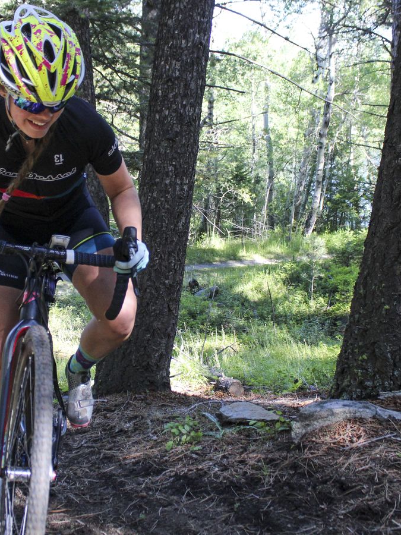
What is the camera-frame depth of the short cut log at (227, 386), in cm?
575.0
